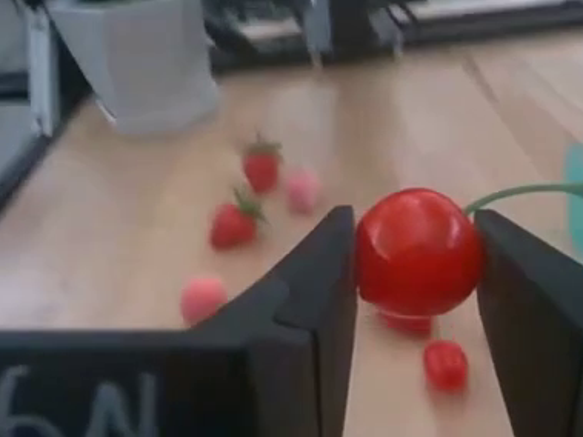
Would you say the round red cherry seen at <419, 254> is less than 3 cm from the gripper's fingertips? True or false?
true
